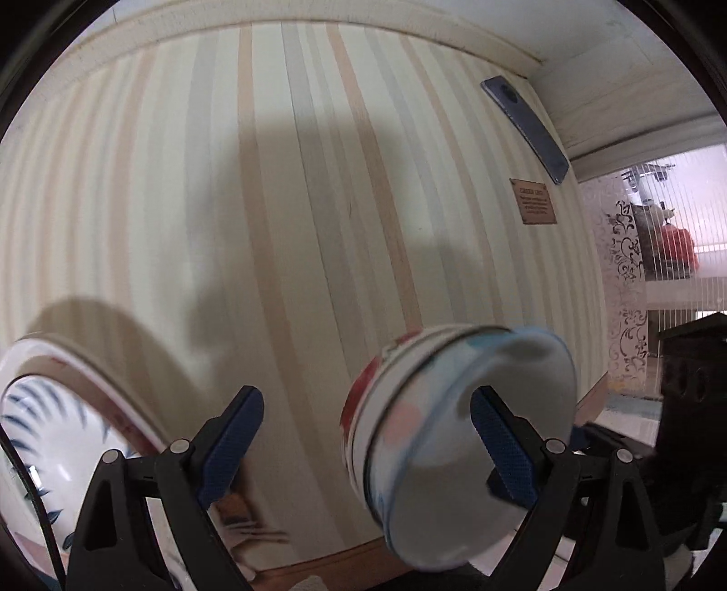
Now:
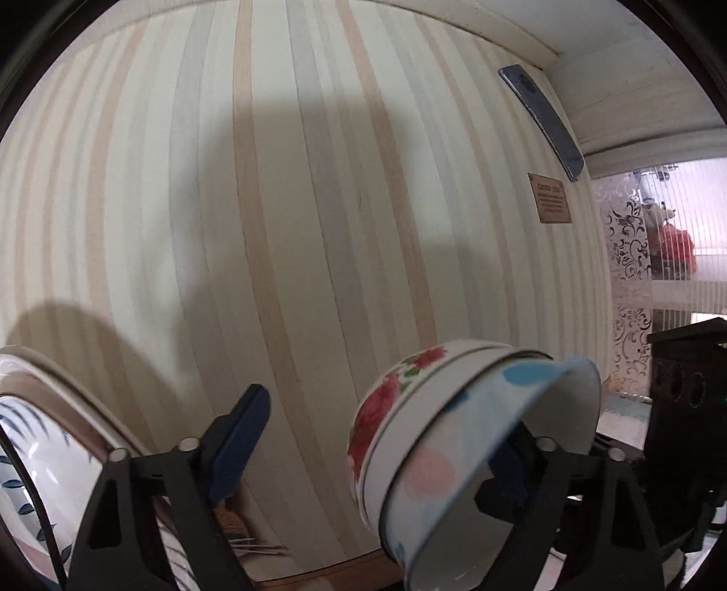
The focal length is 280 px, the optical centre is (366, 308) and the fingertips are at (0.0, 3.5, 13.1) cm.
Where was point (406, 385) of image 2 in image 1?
[386, 359]
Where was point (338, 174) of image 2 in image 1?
[331, 187]
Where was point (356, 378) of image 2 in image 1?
[350, 366]
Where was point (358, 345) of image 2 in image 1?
[351, 335]
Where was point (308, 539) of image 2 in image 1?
[308, 527]
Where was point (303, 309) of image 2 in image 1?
[302, 304]
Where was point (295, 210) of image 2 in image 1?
[294, 219]
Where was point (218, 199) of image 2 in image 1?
[229, 211]
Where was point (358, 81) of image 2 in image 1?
[347, 103]
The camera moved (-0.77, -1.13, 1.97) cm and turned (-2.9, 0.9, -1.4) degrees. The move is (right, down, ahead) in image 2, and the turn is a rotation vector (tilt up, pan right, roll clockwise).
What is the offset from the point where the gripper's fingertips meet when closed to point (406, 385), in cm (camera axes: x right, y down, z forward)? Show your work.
Same point in image 1: (386, 359)
Lens distortion: small
With the camera's turn undone = (386, 359) rotated by (2.9, -0.9, 1.4) degrees = (380, 345)
Disparity in y = 345 - 385 = -40 px
Pixels from centre = 345 - 308 = 37 px
Depth = (focal length * move down - pixels from centre * move ahead) / disparity = (280 * (-1.13) - 37 * 1.97) / (-40) = (-316.4 - 72.89) / (-40) = -389.29 / (-40) = 9.7 cm
Right of the camera = (x - centre x) * depth / focal length = (406 - 366) * 9.7 / 280 = 1.4 cm
Down from the camera = (y - centre y) * depth / focal length = (385 - 308) * 9.7 / 280 = 2.7 cm
Offset = (right, down, depth) - fingertips = (1.4, 2.7, 9.7) - (0.0, 3.5, 13.1) = (1.4, -0.8, -3.4) cm
If I closed now, would that point be between the fingertips? maybe
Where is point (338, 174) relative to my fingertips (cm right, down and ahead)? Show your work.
Same point in image 1: (331, 187)
Lens distortion: small
With the camera's turn undone = (331, 187) rotated by (2.9, -0.9, 1.4) degrees = (329, 169)
Disparity in x = 329 - 338 = -9 px, too small to triangulate
Estimated depth ≈ 13.7 cm
Right of the camera ≈ -1.5 cm
Down from the camera ≈ -7.2 cm
Offset = (right, down, depth) - fingertips = (-1.5, -7.2, 13.7) - (0.0, 3.5, 13.1) = (-1.5, -10.7, 0.6) cm
If I closed now, would that point be between the fingertips? no
